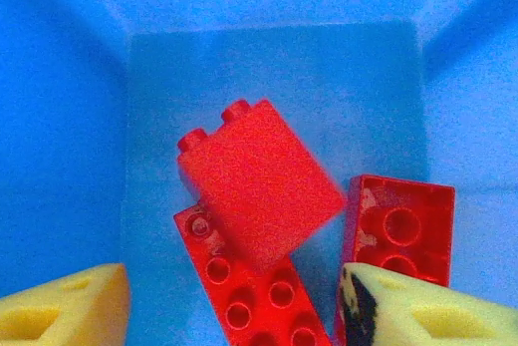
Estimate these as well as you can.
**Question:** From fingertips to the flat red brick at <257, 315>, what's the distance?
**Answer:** 4.7 centimetres.

